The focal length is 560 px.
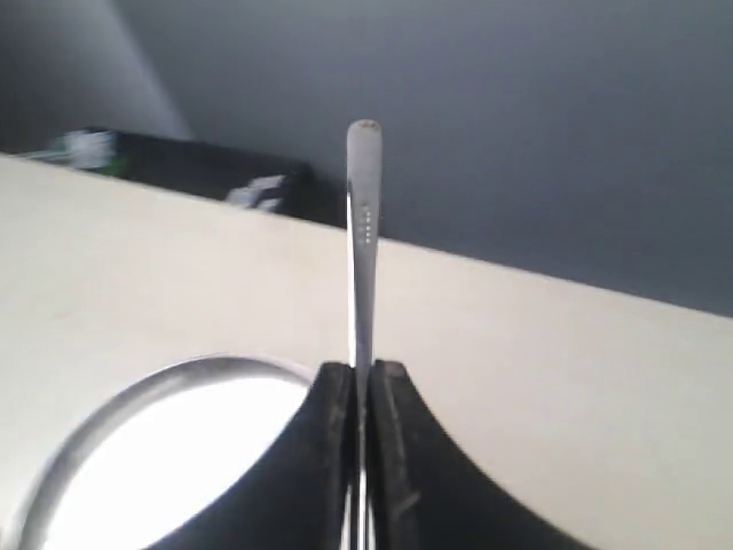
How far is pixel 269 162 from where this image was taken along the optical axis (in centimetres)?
106.0

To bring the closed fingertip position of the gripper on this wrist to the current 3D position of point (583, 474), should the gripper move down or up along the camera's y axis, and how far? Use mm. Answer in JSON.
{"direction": "down", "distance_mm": 110}

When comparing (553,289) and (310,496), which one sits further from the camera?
(553,289)

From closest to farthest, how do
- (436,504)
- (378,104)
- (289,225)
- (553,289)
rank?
(436,504)
(553,289)
(289,225)
(378,104)

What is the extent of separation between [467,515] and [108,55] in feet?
4.06

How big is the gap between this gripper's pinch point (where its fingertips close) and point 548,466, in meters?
0.30

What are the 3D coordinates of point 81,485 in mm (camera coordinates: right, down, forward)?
(-210, 173, 422)

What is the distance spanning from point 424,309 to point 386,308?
33mm

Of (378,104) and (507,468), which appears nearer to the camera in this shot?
(507,468)

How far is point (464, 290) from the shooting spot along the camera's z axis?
0.49 m

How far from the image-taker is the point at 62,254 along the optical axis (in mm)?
641

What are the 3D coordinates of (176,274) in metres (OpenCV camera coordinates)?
(-0.193, 0.023, 0.580)

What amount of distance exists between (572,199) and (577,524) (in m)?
0.51

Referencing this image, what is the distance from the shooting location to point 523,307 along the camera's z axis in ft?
1.53

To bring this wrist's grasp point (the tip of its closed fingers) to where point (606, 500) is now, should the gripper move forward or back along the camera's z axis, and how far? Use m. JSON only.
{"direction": "forward", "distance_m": 0.230}

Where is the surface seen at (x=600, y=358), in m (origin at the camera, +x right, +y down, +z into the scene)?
(0.174, 0.079, 0.421)

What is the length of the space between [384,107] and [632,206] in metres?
0.36

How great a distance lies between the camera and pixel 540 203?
80.3cm

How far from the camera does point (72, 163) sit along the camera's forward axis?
1.18 m

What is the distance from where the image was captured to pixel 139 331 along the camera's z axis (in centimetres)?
53.1

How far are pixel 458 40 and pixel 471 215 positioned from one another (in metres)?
0.29

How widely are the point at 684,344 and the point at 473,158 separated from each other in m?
0.45

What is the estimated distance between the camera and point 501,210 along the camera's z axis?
2.790 feet

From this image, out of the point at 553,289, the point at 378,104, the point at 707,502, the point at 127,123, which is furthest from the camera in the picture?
the point at 127,123

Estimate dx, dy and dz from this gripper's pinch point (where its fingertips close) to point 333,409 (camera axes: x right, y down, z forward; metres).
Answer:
(-0.005, -0.006, -0.027)

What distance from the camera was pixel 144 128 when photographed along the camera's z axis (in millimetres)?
1236

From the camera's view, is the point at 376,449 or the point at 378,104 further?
the point at 378,104
